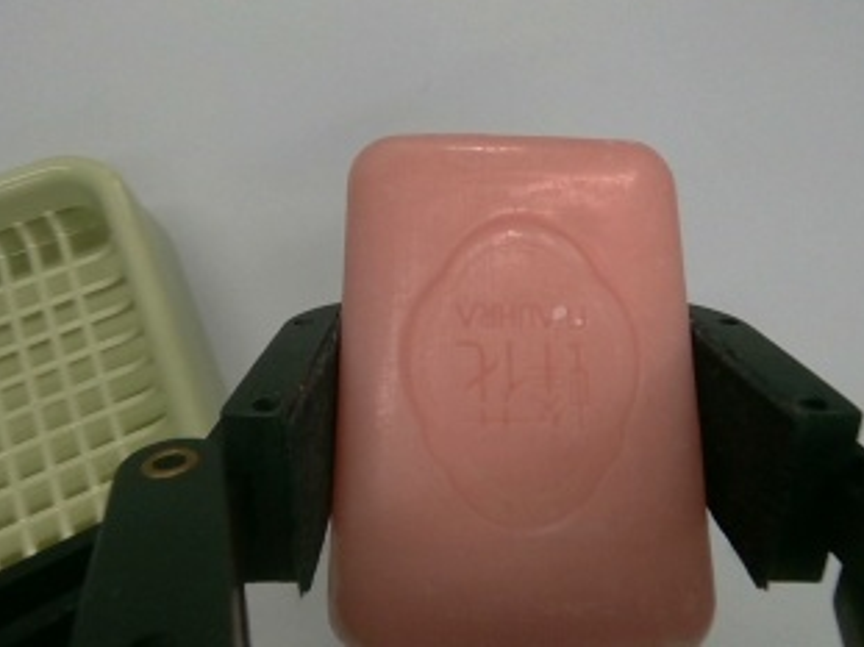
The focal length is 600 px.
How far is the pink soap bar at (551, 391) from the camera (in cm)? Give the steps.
Actual span ≈ 4.9 cm
Edges: (340, 391), (693, 391)
Span in pixels = 693 - 340 = 353 px
Depth = focal length × actual span / span in pixels = 600 × 4.9 / 353 = 8.3 cm
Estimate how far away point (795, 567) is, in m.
0.072
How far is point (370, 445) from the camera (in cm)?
7.9
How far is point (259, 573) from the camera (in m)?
0.072
